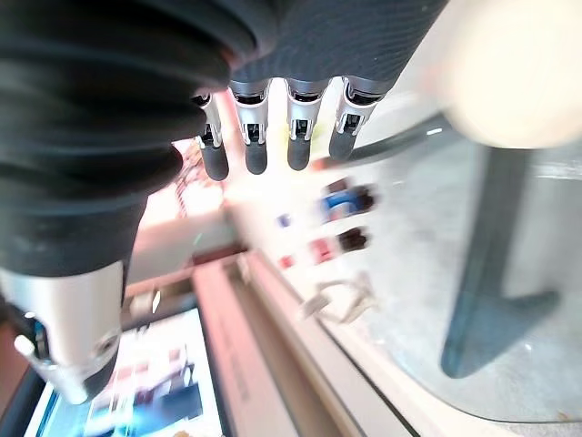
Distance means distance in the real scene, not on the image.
distance from the point at <416, 189> to the point at <275, 59>? 56 cm
How far away from the viewer does the point at <309, 53> sit? 8 cm
Is the separation between the point at <480, 217> and the camera under 20 cm? True or false? false
Give me the depth of the point at <534, 110>. 34 cm
Work out how far the point at <275, 59> is from the camera's viewpoint. 8 cm
Measured from the camera, is the point at <474, 44> farther than the point at <416, 189>? True or false? false
How far is the point at <59, 389> from me, looking through this camera? 7 cm
how far is the point at <474, 44> from the point at <480, 217> in real life 25 cm
